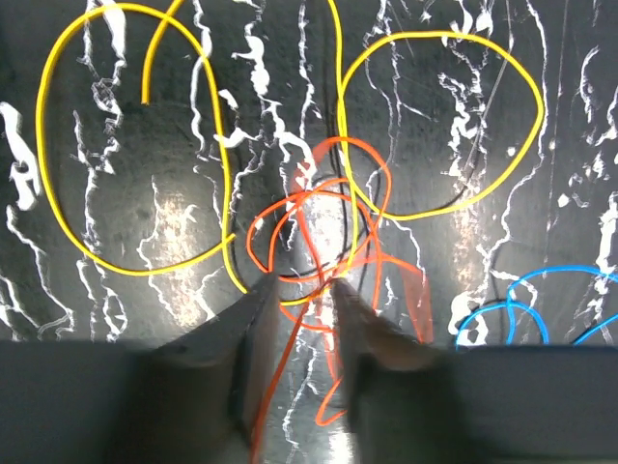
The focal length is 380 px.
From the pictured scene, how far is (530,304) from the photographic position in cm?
24.5

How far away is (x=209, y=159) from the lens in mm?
203

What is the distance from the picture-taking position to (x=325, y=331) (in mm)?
231

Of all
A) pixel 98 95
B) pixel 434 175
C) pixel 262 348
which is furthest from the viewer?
pixel 434 175

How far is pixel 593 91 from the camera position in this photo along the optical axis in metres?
0.221

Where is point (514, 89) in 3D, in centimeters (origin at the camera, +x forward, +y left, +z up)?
(21.5, -11.8, 8.4)

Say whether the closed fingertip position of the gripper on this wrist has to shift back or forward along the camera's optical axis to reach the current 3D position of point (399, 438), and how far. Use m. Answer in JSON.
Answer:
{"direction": "back", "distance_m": 0.095}

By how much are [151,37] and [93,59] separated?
0.031 m

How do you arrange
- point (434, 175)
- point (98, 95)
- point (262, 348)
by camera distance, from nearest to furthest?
point (262, 348) < point (98, 95) < point (434, 175)

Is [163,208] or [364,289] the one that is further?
[364,289]

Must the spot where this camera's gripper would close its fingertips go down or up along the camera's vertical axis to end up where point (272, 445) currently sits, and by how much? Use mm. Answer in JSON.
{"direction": "down", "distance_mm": 116}

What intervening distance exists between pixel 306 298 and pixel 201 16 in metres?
0.161

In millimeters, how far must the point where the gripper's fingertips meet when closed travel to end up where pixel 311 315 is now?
84

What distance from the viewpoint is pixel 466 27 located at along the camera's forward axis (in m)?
0.205

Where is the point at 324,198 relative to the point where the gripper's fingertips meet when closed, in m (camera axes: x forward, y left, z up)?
(0.065, -0.010, 0.040)

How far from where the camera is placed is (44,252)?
0.202 m

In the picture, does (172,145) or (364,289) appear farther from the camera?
(364,289)

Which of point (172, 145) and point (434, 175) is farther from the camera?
point (434, 175)

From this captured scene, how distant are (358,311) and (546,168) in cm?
19.1

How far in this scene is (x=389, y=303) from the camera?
0.232 meters

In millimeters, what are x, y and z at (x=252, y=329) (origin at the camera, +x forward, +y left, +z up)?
(88, 14, -22)

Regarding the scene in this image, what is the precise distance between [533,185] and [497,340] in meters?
0.103

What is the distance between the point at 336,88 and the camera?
203 millimetres

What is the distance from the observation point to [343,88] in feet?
0.668

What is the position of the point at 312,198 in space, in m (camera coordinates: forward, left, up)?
(0.214, -0.001, 0.021)

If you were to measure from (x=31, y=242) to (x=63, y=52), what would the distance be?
9.9 centimetres

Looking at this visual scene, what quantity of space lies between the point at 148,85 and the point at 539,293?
10.43 inches
